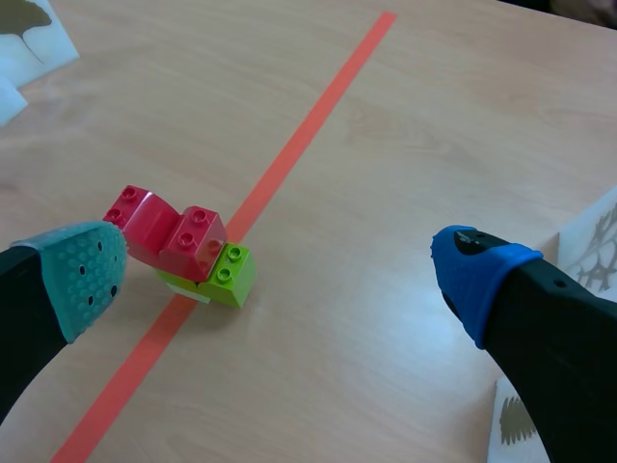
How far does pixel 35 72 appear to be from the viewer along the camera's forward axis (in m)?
0.436

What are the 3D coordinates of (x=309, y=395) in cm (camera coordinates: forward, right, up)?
(26.8, -0.3, -11.9)

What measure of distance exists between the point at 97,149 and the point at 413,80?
1.158 ft

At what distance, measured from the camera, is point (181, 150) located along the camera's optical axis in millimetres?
385

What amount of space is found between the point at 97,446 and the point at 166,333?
0.084m

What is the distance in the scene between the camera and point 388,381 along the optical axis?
0.894 ft

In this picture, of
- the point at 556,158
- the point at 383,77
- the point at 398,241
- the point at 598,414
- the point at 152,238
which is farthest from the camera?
the point at 383,77

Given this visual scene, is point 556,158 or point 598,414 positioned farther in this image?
point 556,158

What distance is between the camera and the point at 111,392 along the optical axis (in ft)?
0.886

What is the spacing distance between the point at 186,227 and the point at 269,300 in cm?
10.3

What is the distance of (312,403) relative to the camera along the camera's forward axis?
26.6cm

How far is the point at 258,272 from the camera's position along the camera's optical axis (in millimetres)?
316

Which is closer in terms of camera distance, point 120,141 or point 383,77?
point 120,141

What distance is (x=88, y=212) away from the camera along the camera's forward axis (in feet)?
1.139

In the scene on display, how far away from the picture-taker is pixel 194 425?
0.849 feet

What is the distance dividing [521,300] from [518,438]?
190 millimetres

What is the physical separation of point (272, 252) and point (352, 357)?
10.9 cm

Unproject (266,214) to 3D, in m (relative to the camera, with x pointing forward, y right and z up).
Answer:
(0.345, -0.044, 0.014)

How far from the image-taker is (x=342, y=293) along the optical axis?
30.6 cm

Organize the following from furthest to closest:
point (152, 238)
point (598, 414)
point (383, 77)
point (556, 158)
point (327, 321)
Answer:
point (383, 77) > point (556, 158) > point (327, 321) > point (152, 238) > point (598, 414)

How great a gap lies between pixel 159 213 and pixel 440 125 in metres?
0.300

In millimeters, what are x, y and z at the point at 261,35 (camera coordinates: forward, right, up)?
(484, -68, 251)
